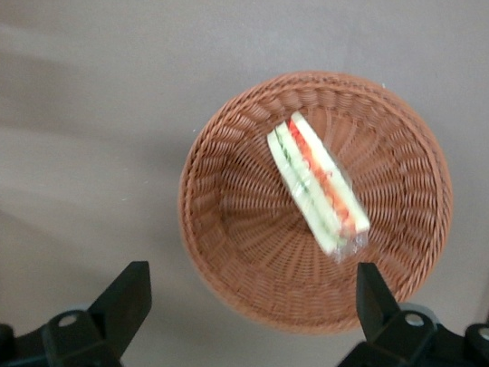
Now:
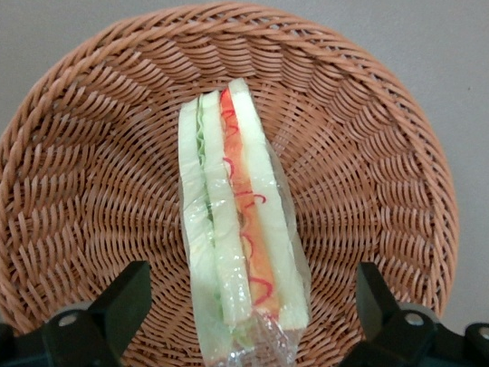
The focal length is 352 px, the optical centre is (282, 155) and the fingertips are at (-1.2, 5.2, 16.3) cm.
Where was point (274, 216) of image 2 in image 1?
[339, 181]
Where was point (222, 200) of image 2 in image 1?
[309, 181]
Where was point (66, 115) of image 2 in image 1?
[208, 159]
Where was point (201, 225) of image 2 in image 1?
[303, 195]
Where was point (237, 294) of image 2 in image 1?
[333, 218]
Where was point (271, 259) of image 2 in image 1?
[344, 200]
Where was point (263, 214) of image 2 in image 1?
[332, 181]
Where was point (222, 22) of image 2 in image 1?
[281, 86]
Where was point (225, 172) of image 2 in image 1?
[306, 166]
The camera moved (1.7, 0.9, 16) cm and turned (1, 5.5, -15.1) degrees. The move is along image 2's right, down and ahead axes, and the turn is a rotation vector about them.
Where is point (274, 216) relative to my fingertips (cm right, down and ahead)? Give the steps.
Same point in image 1: (339, 181)
Lens distortion: small
Corrected for the turn = (339, 181) rotated by (-1, -5.5, 15.1) degrees = (296, 196)
Disparity in x = 296 - 274 = 22 px
Pixels from centre = 296 - 282 = 14 px
Depth = (focal length · move right - pixels from centre · move ahead) / disparity = (352 · 1.7 - 14 · 16) / 22 = (598.4 - 224) / 22 = 374.4 / 22 = 17.0 cm
Right of the camera = (x - centre x) · depth / focal length = (274 - 282) · 17.0 / 352 = -0.4 cm
Down from the camera = (y - centre y) · depth / focal length = (216 - 155) · 17.0 / 352 = 2.9 cm
Offset = (right, down, depth) - fingertips = (-0.4, 2.9, 17.0) - (-1.2, 5.2, 16.3) = (0.8, -2.3, 0.7) cm
Is that point where the fingertips would close? no
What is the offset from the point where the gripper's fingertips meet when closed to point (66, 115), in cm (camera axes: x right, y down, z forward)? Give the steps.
Same point in image 1: (208, 159)
Lens distortion: small
Corrected for the turn = (208, 159) rotated by (-1, -5.5, 15.1) degrees = (173, 141)
Disparity in x = 173 - 66 = 107 px
Pixels from centre = 173 - 282 = -109 px
Depth = (focal length · move right - pixels from centre · move ahead) / disparity = (352 · 1.7 - (-109) · 16) / 107 = (598.4 - (-1744)) / 107 = 2342.4 / 107 = 21.9 cm
Right of the camera = (x - centre x) · depth / focal length = (66 - 282) · 21.9 / 352 = -13.4 cm
Down from the camera = (y - centre y) · depth / focal length = (115 - 155) · 21.9 / 352 = -2.5 cm
Offset = (right, down, depth) - fingertips = (-13.4, -2.5, 21.9) - (-1.2, 5.2, 16.3) = (-12.2, -7.7, 5.6) cm
Is that point where the fingertips would close? no
